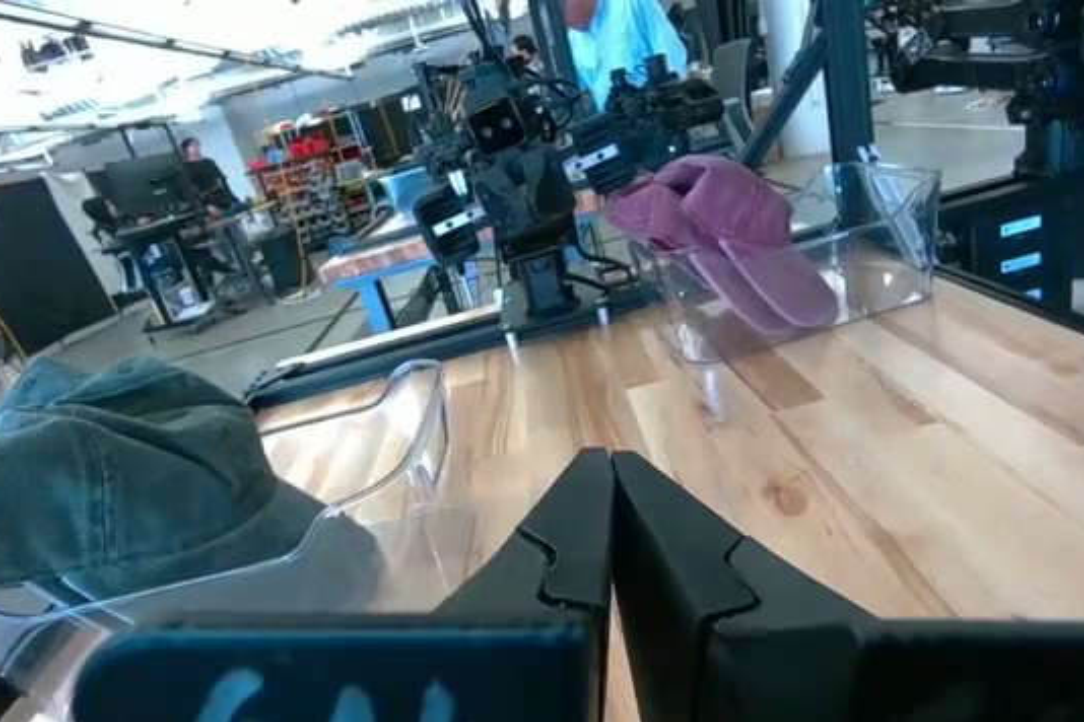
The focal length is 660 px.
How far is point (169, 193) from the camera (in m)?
4.39
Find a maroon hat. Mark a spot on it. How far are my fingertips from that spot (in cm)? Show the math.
Where the fingertips would meet: at (622, 485), depth ≈ 11.0 cm
Maroon hat: at (707, 211), depth ≈ 52.2 cm
Ahead = object depth − fingertip depth = 52.2 − 11.0 = 41.2 cm
Right of the fingertips ≈ 10.6 cm
Down from the fingertips ≈ -14.5 cm
Distance = √(ahead² + right² + down²) = √(41.2² + 10.6² + (-14.5)²) = 44.9 cm
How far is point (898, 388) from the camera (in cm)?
44.6
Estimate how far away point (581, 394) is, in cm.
56.7
